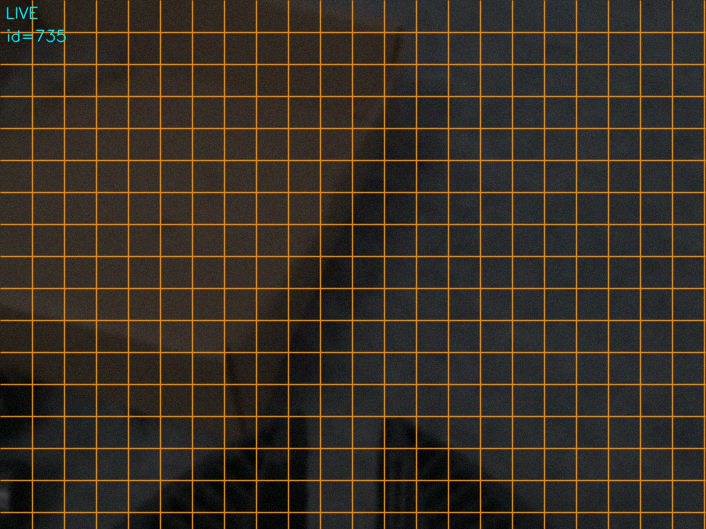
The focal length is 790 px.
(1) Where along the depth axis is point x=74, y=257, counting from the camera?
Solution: 27.5 centimeters
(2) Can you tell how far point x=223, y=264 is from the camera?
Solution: 27.4 centimeters
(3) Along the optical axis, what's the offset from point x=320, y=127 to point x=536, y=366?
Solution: -8.7 centimeters
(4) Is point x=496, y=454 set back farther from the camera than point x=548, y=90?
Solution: no
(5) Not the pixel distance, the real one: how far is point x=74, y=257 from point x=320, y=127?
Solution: 10.9 centimeters
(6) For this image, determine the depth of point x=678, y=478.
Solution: 21.2 centimeters
